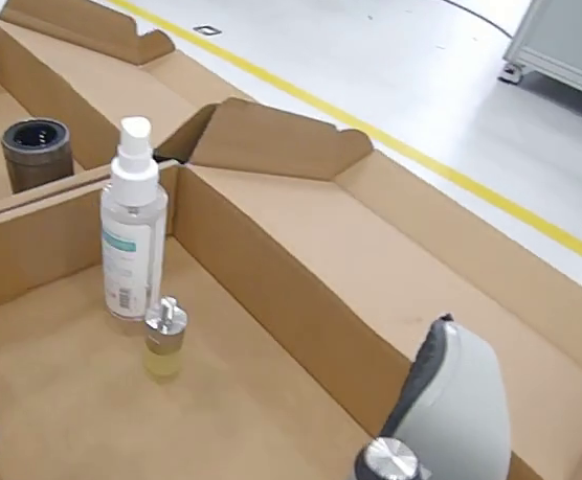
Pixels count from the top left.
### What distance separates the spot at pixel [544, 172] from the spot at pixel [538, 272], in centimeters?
~188.3 cm

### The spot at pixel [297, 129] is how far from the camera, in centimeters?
~46.7 cm

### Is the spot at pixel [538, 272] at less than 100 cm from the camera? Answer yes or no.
yes

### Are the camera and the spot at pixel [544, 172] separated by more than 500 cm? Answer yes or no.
no

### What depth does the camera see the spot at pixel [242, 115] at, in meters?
~0.408 m

